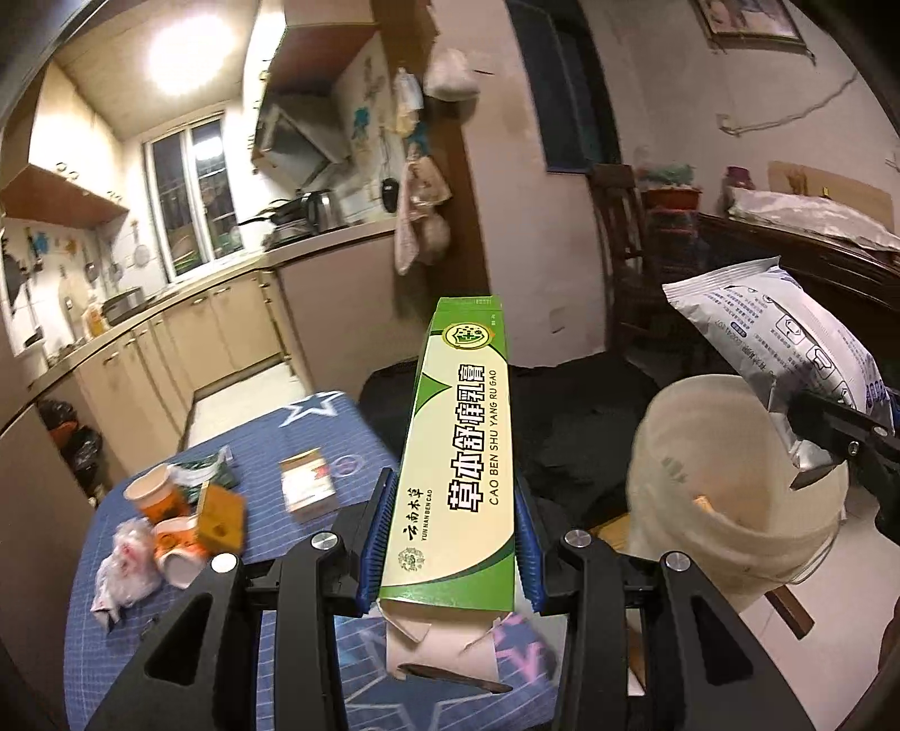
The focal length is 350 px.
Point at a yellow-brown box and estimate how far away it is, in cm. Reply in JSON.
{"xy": [221, 515], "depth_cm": 29.8}
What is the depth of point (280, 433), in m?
0.498
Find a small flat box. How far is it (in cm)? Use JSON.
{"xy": [307, 490], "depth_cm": 34.2}
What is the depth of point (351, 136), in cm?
132.1
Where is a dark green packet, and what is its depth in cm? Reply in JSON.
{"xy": [206, 470], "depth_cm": 39.3}
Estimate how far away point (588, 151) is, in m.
1.367
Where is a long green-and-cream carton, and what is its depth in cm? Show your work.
Position in the image: (459, 450)
Opposite edges: (406, 445), (512, 460)
Size in the image = √((512 - 406)² + (460 - 445)²) = 107 px
True size ≈ 3.4 cm
Distance from the camera = focal length × true size / size in the image = 350 × 3.4 / 107 = 11.1 cm
